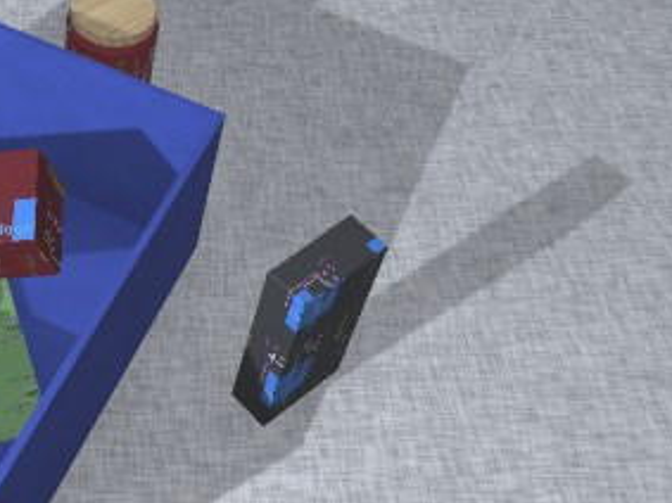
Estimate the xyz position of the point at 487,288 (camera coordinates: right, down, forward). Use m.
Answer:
(0.125, 0.030, 1.142)

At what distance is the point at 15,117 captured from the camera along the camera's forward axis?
1048 mm

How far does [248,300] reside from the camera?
1079 mm

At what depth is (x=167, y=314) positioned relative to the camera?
1.052 meters

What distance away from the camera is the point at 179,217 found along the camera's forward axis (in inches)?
37.74

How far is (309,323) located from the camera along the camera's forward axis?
0.916 metres

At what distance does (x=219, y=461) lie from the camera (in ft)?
3.231

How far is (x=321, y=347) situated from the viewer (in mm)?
979

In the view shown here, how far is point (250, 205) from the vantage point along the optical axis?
1.141 metres

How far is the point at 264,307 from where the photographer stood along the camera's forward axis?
91.8 centimetres
